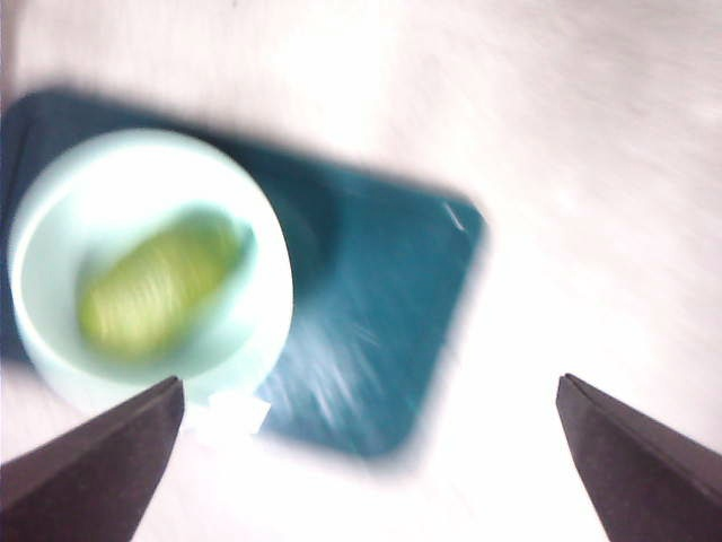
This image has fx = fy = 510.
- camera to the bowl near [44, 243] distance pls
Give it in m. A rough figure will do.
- 0.22 m.
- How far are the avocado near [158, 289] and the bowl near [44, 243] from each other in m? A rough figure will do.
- 0.05 m.
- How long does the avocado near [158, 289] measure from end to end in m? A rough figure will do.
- 0.09 m.
